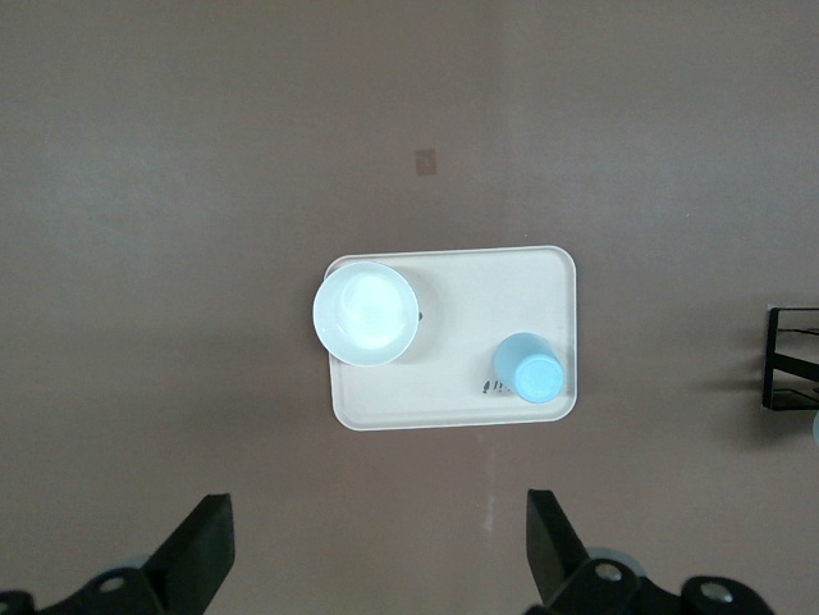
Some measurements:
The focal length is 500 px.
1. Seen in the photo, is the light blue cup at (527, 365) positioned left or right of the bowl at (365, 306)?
right
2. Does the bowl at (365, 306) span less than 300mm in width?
yes
